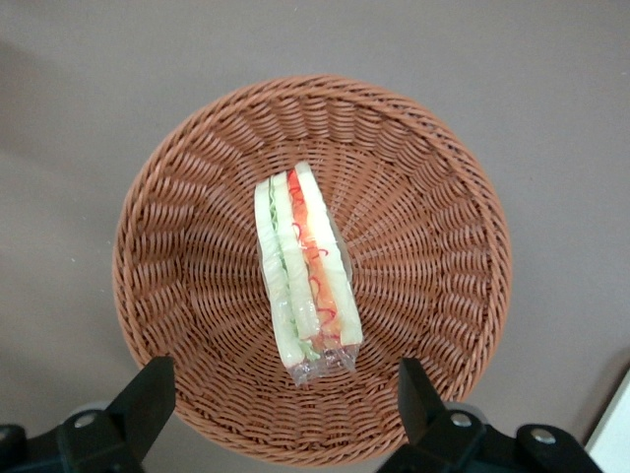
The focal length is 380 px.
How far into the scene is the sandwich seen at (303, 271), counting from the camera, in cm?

Around 21.7 centimeters.

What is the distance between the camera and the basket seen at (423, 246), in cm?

Estimated at 31.5 centimeters.

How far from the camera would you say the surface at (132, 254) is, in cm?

Maybe 28.2 centimeters.

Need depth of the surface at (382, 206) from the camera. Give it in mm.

Approximately 312 millimeters.

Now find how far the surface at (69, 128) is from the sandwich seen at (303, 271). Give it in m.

Around 0.251 meters, point to point.

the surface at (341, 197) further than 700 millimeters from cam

no

